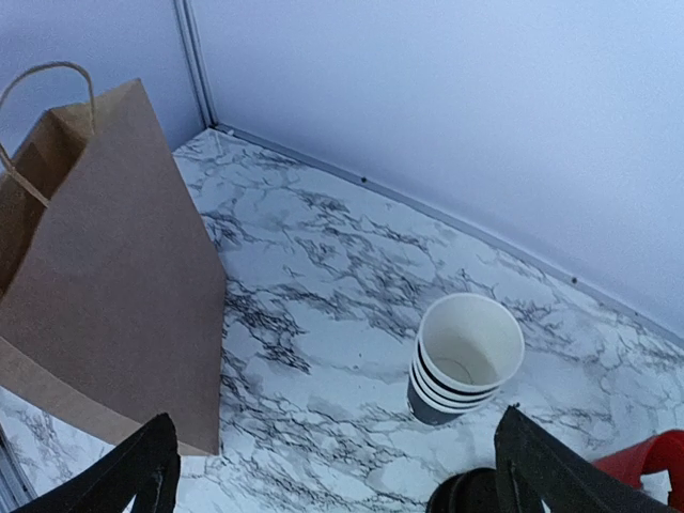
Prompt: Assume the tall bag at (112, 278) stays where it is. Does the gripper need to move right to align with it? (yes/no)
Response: No.

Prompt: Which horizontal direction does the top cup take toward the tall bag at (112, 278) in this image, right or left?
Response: left

